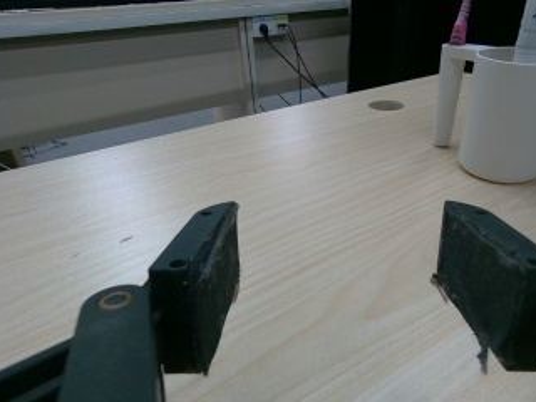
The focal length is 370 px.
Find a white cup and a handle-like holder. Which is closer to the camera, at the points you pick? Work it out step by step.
White cup: at (521, 92), depth ≈ 26.1 cm
Handle-like holder: at (458, 54), depth ≈ 31.6 cm
Compare the depths: 26.1 < 31.6
Answer: white cup
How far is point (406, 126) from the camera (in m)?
0.43
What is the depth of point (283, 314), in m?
0.19
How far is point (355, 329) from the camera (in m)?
0.18
